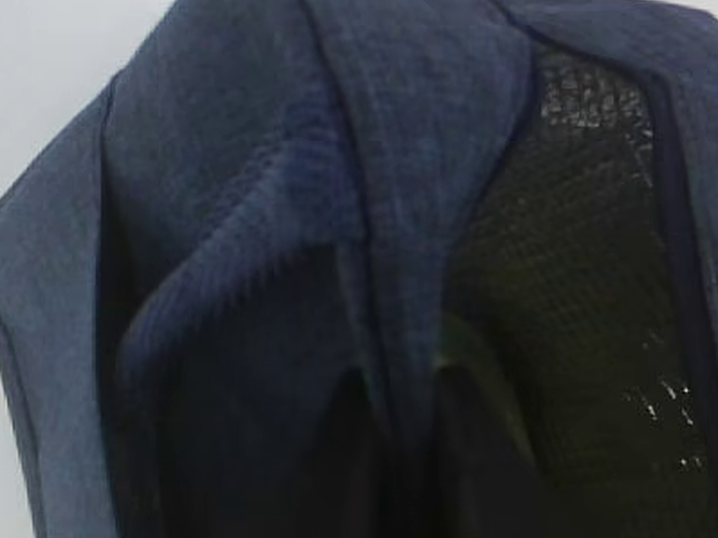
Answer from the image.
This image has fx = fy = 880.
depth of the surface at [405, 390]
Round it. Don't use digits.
Ten centimetres
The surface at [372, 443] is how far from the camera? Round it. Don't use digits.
Ten centimetres
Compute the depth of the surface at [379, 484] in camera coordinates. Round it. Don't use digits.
Nine centimetres
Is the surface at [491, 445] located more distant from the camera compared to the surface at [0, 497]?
No
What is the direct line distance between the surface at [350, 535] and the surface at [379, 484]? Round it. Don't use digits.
One centimetre
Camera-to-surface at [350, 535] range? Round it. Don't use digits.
Eight centimetres
